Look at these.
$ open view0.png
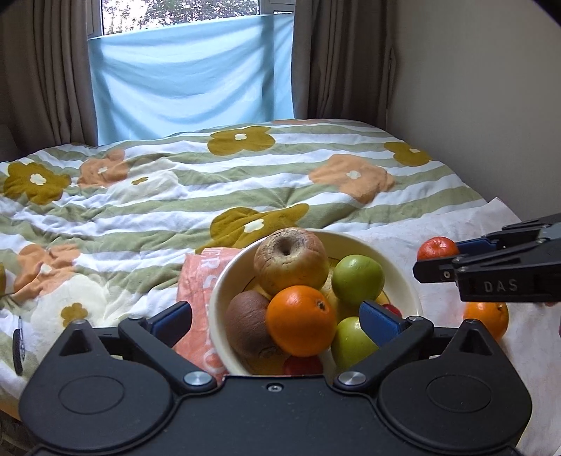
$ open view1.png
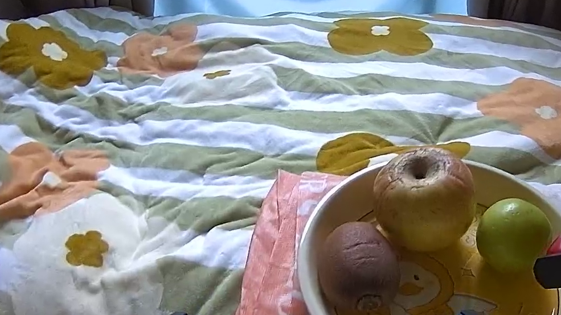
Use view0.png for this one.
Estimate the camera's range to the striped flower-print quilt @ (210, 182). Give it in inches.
30.9 in
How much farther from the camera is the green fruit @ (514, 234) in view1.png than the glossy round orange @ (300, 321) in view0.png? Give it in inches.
2.9 in
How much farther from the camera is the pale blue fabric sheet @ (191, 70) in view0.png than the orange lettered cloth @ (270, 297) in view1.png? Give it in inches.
32.8 in
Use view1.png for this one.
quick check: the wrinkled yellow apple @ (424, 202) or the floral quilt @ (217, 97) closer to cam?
the wrinkled yellow apple
